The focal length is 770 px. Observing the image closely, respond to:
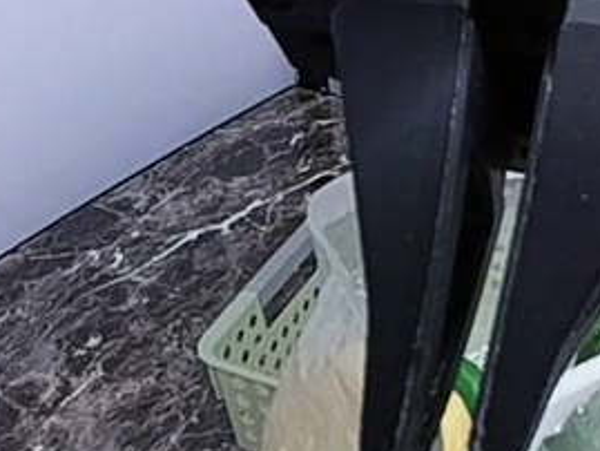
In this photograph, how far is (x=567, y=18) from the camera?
9.2cm

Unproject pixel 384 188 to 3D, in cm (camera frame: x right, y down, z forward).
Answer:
(1.1, -0.5, 10.2)

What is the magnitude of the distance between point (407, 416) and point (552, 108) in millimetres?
45

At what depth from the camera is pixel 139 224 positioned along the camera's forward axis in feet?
2.276

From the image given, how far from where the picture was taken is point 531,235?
9.3 cm

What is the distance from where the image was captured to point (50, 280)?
62.9cm

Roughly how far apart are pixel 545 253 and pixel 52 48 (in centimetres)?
67.2

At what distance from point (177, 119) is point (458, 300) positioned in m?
0.759

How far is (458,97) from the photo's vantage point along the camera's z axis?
0.324ft

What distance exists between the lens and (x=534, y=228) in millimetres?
93

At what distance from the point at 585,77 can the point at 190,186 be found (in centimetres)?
66.7

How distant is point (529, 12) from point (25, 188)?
0.674 m

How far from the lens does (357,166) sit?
0.340 feet

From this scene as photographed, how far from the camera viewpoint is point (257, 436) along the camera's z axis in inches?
17.24

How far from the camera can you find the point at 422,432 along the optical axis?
104mm

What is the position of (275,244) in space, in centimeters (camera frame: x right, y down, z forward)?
(-2.1, 1.6, 64.5)

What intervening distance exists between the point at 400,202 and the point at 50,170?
0.675 meters

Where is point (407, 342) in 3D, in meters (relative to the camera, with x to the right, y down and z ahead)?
(0.014, 0.016, 0.101)
